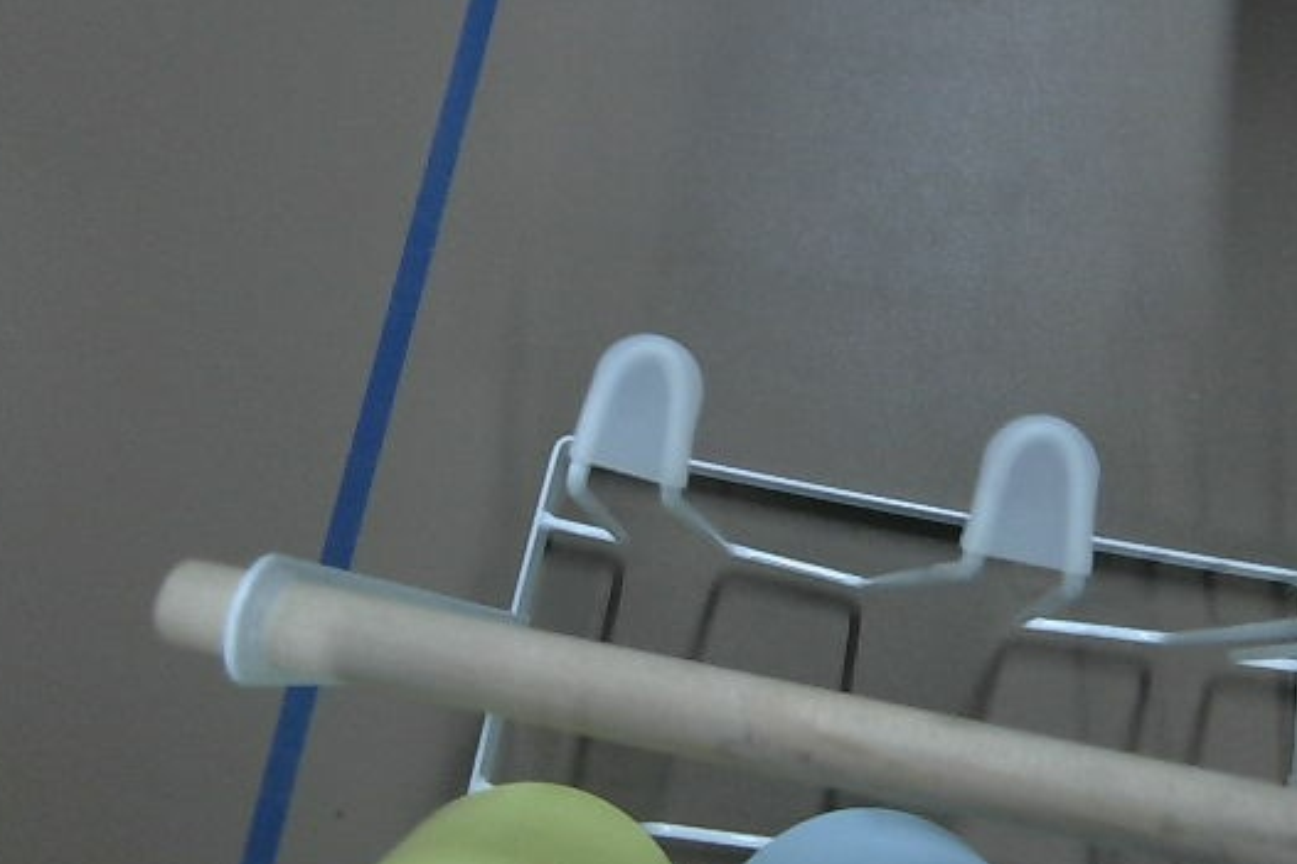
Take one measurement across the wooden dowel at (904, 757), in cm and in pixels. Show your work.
Physical size ≈ 1.3 cm
Edges: (896, 800), (914, 710)
Size in the image = sqrt((914 - 896)^2 + (800 - 710)^2) = 92 px
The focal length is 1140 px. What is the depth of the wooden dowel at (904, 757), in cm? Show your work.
Depth = focal length * physical size / size in the image = 1140 * 1.3 / 92 = 16.1 cm
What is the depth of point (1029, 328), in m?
0.358
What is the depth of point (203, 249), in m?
0.379
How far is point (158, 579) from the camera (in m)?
0.354
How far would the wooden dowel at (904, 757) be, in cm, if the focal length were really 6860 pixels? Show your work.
Depth = focal length * physical size / size in the image = 6860 * 1.3 / 92 = 96.9 cm
